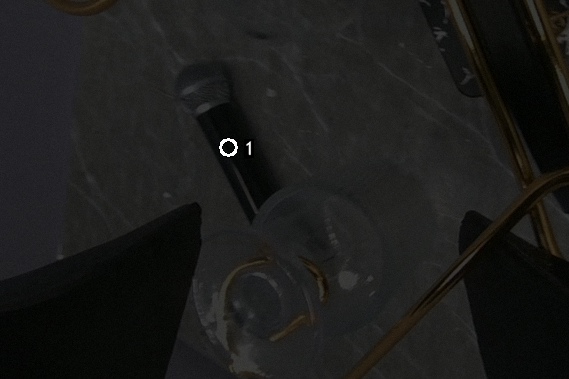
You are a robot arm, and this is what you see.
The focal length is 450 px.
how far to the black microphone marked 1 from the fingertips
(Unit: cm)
Close to 29.3 cm.
